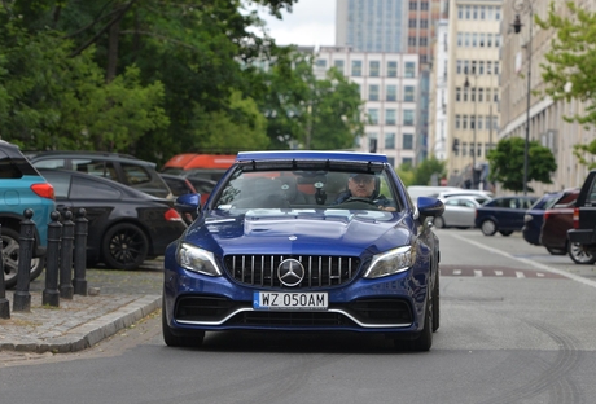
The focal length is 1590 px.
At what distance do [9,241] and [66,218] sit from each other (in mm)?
1606

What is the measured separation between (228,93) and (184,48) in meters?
4.49

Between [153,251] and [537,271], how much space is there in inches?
325

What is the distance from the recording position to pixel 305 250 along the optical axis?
37.3ft

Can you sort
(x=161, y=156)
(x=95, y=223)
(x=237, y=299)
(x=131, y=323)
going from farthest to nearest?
1. (x=161, y=156)
2. (x=95, y=223)
3. (x=131, y=323)
4. (x=237, y=299)

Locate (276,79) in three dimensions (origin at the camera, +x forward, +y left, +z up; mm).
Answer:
(63417, 854, 4886)

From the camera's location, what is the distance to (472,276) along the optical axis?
84.5ft

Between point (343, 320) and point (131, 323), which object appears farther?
point (131, 323)

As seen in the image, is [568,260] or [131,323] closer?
[131,323]

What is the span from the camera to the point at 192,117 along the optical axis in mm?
52852

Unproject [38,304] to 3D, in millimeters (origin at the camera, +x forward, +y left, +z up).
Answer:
(15254, 2503, -992)

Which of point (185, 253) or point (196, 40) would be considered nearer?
point (185, 253)

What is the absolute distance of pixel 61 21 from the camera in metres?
43.7

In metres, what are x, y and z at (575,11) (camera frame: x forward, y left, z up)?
(52.06, -9.08, 6.24)

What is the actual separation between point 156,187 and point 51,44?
8797 millimetres

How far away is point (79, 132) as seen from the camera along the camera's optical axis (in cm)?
3850

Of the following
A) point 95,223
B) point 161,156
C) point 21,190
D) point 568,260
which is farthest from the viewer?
point 161,156

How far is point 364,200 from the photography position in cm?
1281

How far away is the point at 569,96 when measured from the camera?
5126 centimetres

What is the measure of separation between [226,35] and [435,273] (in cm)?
3649

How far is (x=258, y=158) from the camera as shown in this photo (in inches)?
521

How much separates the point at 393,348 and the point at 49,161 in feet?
45.5

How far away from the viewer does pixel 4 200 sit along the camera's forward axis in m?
17.4
